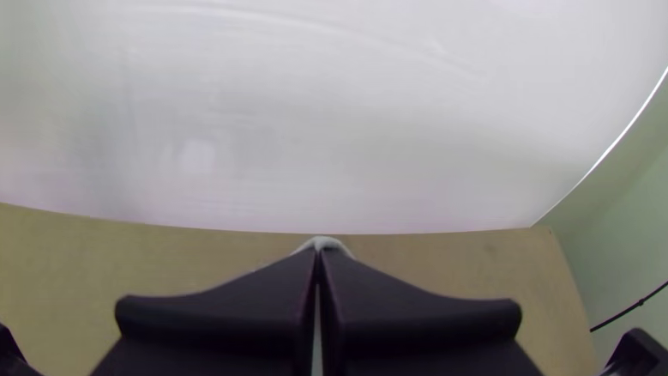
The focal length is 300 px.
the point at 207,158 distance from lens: 41.8 cm
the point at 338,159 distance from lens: 47.3 cm
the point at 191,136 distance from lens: 37.8 cm
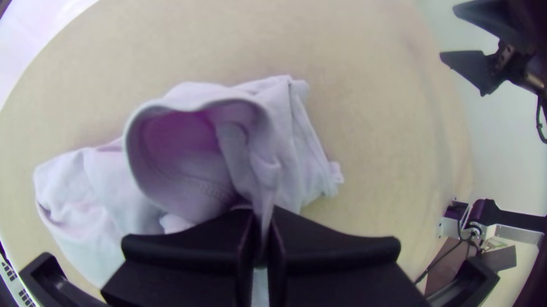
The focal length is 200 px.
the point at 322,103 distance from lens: 21.1 cm
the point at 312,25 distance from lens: 21.0 cm
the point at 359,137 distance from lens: 22.2 cm
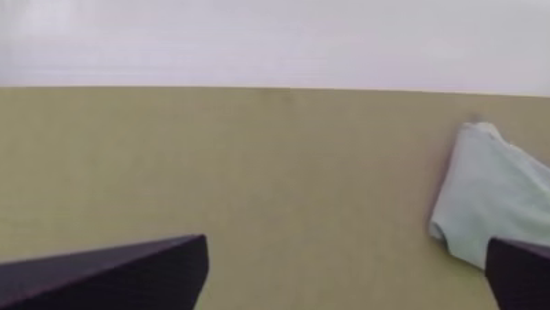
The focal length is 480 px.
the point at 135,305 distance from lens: 7.9 cm
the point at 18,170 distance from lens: 40.7 cm
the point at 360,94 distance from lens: 59.3 cm
